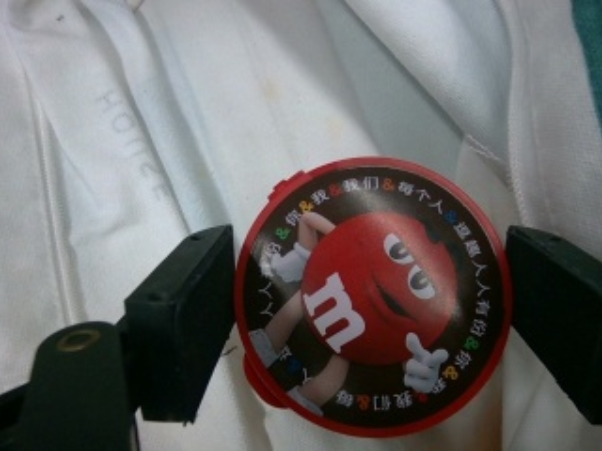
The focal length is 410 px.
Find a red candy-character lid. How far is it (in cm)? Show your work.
Location: (373, 282)
Edges: (236, 296), (510, 296)
Apparent span = 510 - 236 = 274 px
True span ~ 5.8 cm
Depth = focal length * true span / apparent span = 410 * 5.8 / 274 = 8.7 cm
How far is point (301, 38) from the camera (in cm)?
18.5
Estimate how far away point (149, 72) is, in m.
0.177
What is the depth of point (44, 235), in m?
0.156
